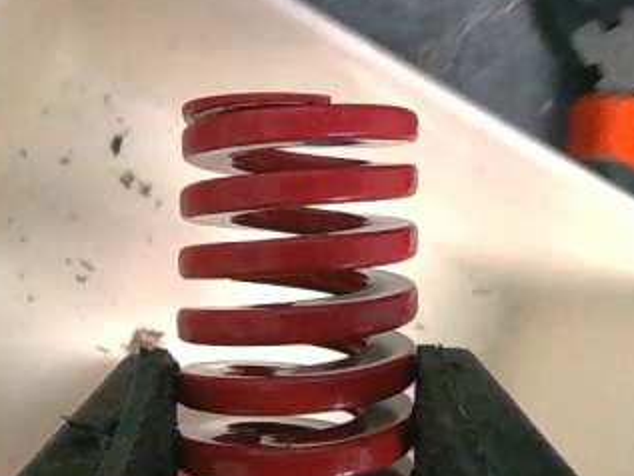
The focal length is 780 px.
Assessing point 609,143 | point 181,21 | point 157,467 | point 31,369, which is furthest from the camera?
point 609,143

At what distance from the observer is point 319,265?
0.282ft

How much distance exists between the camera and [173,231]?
18.2cm

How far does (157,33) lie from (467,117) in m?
0.064

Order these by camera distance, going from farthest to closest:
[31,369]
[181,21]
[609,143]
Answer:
1. [609,143]
2. [31,369]
3. [181,21]

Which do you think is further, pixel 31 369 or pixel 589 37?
pixel 589 37

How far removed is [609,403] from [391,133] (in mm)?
96

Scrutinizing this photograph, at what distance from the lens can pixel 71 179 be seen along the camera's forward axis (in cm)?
17.6

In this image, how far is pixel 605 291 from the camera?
169 mm

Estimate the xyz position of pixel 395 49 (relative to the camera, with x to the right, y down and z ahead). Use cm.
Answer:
(2.1, -5.0, 20.3)

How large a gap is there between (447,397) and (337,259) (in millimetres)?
18

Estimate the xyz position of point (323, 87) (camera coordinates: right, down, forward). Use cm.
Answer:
(0.1, -3.0, 15.2)

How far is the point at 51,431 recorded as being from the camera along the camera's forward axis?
17.3 centimetres

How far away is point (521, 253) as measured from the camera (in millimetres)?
183

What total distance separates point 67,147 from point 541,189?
0.104 meters

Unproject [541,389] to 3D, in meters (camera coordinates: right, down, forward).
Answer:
(0.050, 0.034, 0.180)

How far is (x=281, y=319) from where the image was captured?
85 mm

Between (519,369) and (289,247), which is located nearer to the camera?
(289,247)

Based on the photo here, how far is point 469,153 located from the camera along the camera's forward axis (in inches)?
5.98

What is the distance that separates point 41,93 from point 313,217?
4.26 inches

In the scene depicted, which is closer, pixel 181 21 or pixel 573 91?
pixel 181 21

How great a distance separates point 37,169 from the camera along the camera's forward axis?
0.174m
